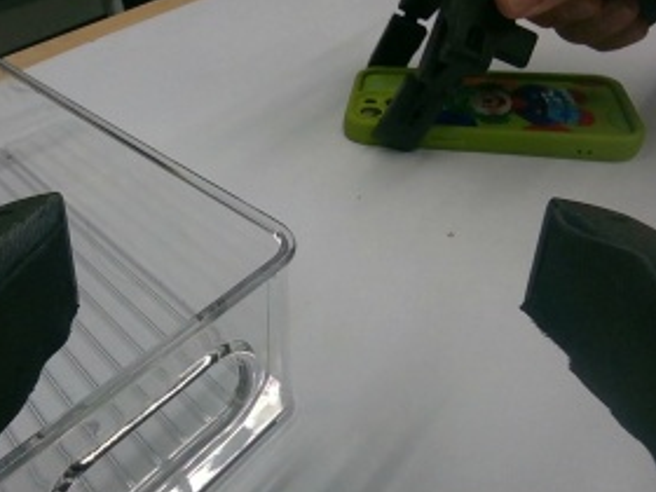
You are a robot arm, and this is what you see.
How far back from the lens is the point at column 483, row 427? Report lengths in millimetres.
Approximately 170 millimetres.

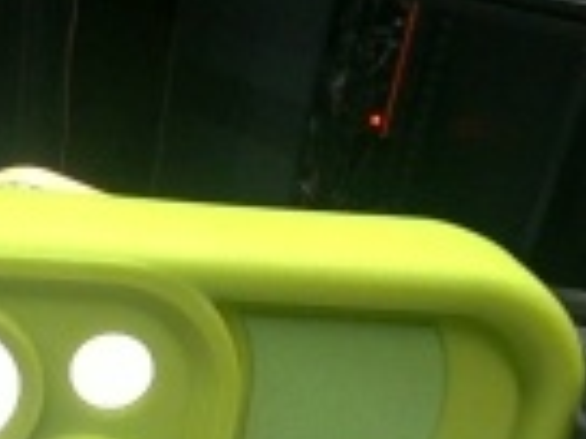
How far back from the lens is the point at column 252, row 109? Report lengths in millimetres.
Approximately 1677 millimetres.

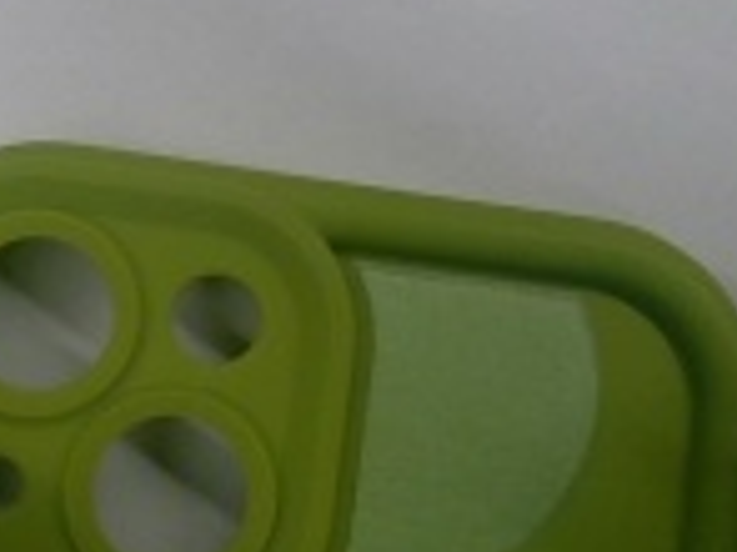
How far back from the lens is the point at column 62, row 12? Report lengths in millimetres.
Approximately 104 millimetres.

